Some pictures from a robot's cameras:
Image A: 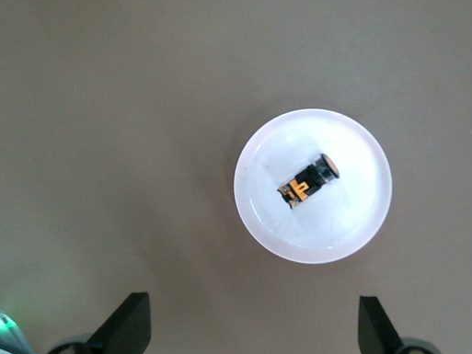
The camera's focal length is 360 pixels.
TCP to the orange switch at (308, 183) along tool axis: 239 mm
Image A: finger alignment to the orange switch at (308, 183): right by 44 mm / up by 22 mm
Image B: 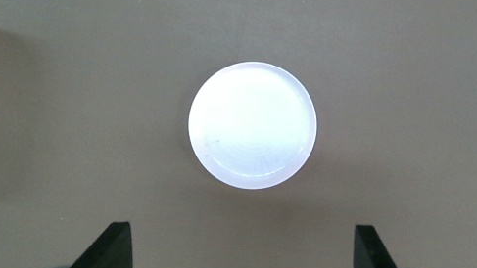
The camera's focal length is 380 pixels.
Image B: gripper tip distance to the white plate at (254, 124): 400 mm
